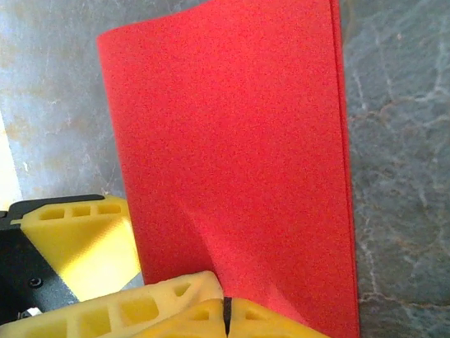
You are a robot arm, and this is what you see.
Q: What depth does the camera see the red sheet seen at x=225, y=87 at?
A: I'd estimate 8.9 cm.
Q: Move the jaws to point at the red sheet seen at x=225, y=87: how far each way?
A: Adjust 0.2 cm left and 6.0 cm up.
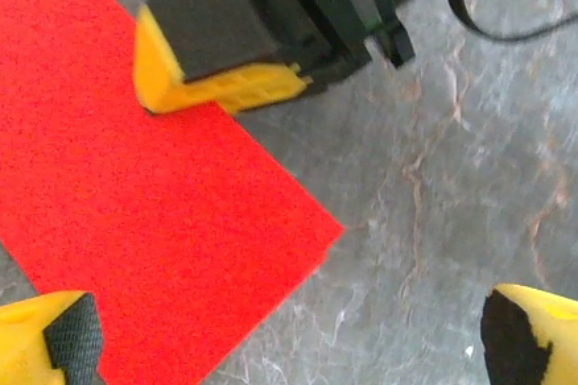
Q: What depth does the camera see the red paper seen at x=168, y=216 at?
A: I'd estimate 18.9 cm.
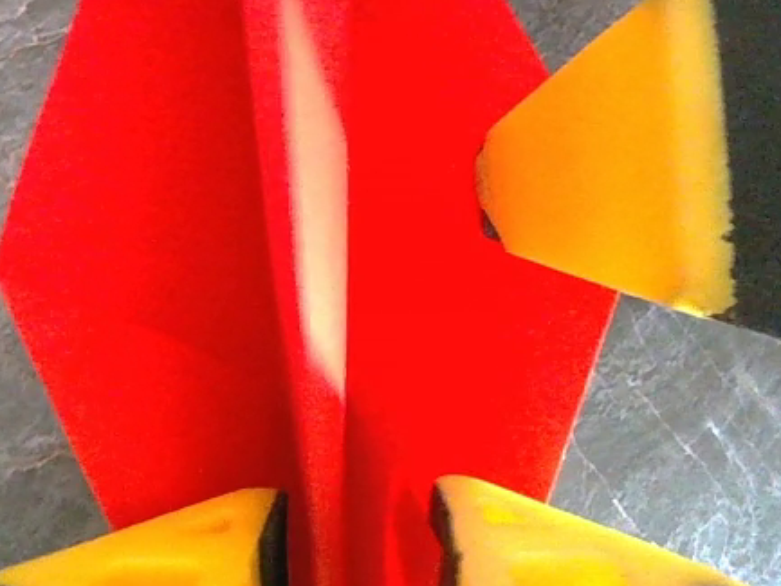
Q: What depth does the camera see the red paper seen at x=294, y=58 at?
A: I'd estimate 10.8 cm.
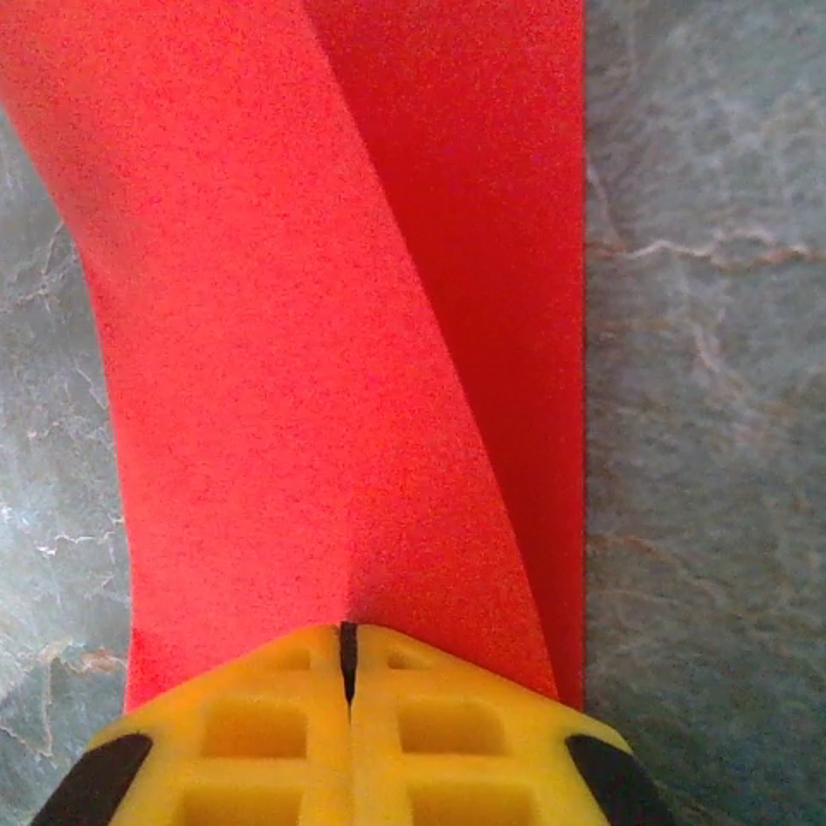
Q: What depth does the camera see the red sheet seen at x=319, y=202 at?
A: I'd estimate 7.9 cm.
